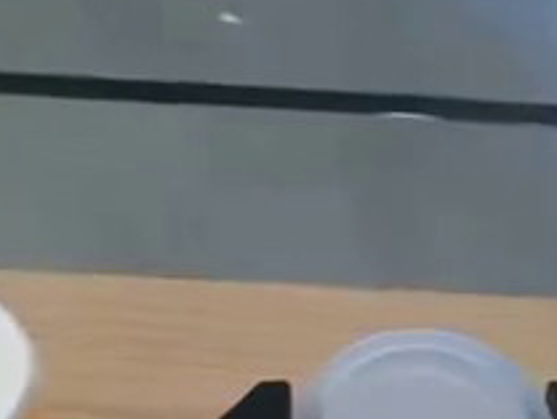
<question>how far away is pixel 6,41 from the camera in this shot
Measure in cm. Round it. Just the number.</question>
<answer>196</answer>
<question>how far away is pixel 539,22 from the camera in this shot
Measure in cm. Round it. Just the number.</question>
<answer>218</answer>
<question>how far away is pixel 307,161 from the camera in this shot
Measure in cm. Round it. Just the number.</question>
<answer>176</answer>
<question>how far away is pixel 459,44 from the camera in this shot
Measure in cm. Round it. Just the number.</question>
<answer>208</answer>
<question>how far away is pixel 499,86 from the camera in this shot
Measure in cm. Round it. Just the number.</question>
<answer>198</answer>
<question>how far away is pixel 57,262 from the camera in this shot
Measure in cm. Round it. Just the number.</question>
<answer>152</answer>
